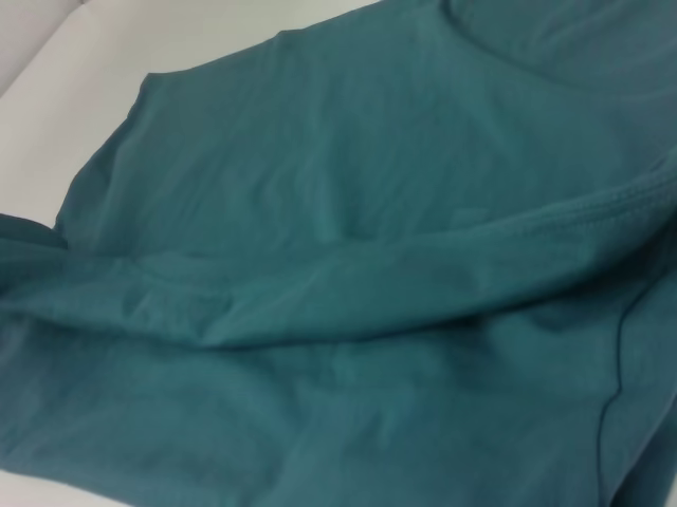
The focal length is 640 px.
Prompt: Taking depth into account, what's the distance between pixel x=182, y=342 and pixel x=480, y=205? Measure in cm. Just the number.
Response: 18.1

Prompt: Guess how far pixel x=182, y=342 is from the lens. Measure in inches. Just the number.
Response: 14.3

